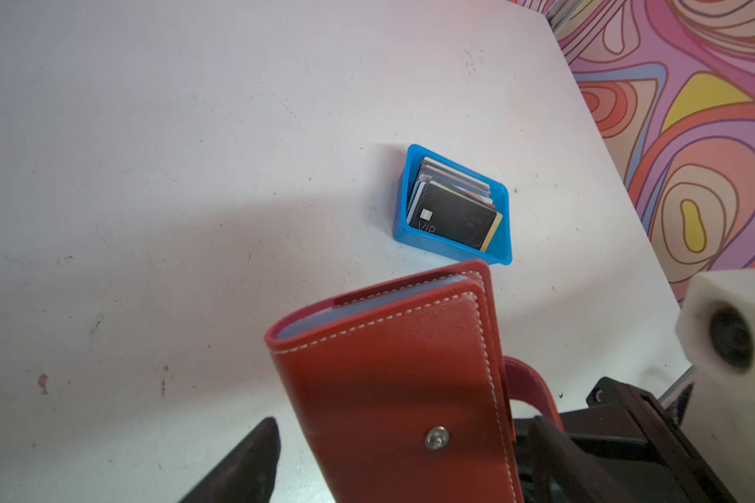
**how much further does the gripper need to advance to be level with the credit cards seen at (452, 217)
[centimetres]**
22.6 centimetres

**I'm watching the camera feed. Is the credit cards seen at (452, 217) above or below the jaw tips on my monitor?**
above

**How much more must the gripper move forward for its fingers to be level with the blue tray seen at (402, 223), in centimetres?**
19.6 centimetres

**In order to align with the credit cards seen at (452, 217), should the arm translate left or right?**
right

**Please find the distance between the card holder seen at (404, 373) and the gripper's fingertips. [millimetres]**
27 millimetres

